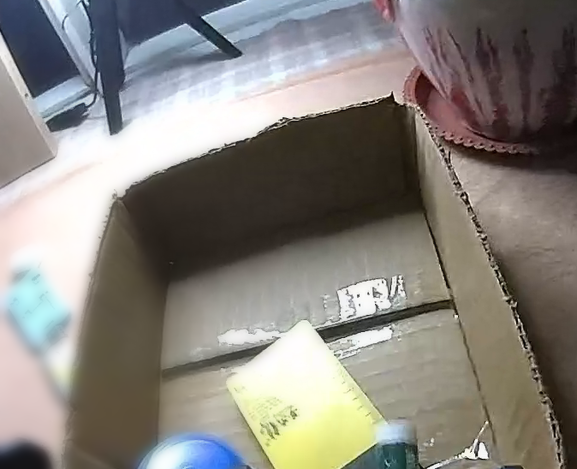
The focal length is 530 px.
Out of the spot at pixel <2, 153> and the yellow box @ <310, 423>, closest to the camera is the yellow box @ <310, 423>.
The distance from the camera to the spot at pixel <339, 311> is 25 cm.
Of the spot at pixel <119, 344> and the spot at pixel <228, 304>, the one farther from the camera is the spot at pixel <228, 304>.
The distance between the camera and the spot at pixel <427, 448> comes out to 19 cm.
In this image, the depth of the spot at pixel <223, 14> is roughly 59 cm.
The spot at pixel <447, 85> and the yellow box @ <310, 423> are 20 cm apart.
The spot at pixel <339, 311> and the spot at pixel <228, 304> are 6 cm apart.
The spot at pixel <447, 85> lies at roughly 29 cm from the camera.
